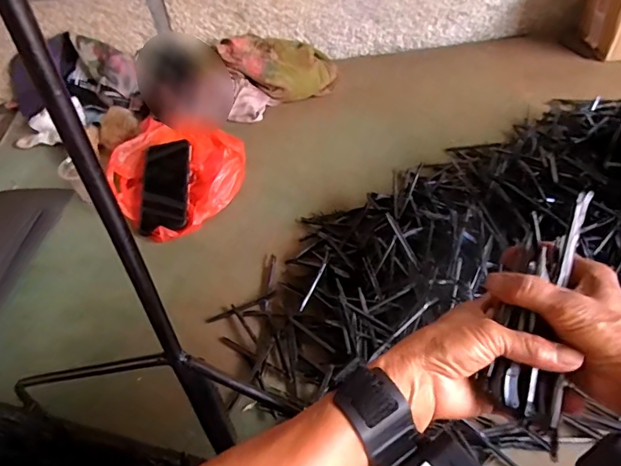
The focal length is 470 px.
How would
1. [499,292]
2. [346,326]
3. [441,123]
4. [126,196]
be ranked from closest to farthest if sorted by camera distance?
[499,292], [346,326], [126,196], [441,123]

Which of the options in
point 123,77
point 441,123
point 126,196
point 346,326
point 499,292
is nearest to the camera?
point 499,292

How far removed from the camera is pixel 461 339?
0.973 feet

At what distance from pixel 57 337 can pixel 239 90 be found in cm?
53.0

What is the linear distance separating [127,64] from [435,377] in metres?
0.948

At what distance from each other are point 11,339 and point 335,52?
83.3cm

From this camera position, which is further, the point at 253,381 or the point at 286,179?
the point at 286,179

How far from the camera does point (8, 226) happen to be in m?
0.731

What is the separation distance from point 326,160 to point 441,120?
0.796 feet

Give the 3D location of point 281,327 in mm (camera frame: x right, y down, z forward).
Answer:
(-36, 115, 579)

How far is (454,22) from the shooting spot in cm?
103.0

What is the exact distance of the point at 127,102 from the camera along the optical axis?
0.991 metres

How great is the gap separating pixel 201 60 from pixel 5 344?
0.750m

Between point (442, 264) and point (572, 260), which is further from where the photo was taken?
point (442, 264)

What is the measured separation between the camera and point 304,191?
775 mm

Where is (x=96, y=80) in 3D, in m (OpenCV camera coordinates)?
(-0.456, -0.324, 1.008)

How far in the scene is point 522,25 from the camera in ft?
3.417

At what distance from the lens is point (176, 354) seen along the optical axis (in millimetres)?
300

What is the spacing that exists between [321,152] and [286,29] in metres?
0.358

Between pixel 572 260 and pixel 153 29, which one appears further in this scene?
pixel 153 29

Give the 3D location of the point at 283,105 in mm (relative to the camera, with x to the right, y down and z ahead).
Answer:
(-54, -251, 937)

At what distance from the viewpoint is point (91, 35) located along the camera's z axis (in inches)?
39.61

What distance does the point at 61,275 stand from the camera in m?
0.658
